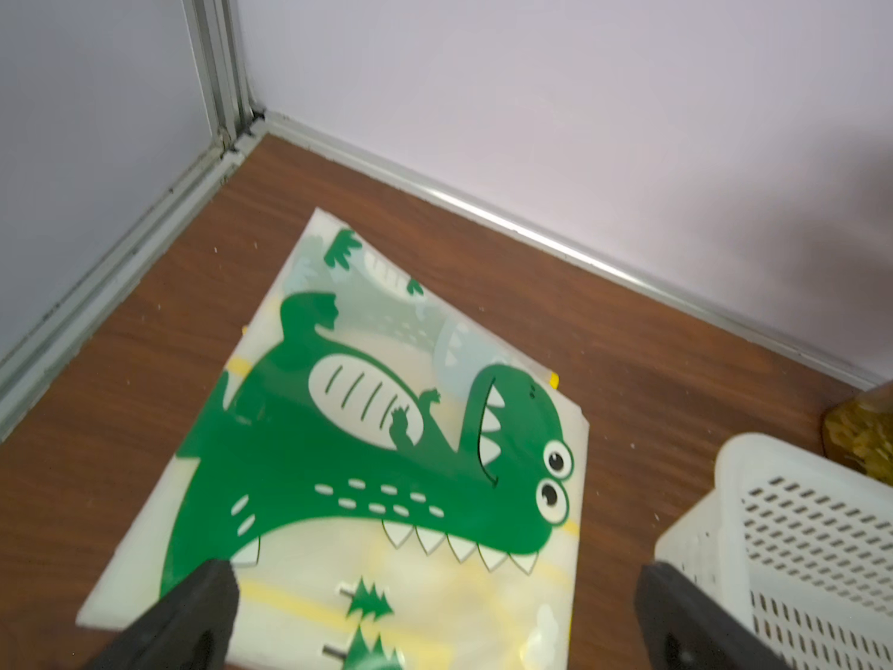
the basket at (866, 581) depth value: 0.273m
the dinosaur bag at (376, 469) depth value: 0.217m
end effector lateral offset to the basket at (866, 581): right by 0.292m
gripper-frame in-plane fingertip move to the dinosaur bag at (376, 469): left by 0.034m, down by 0.068m
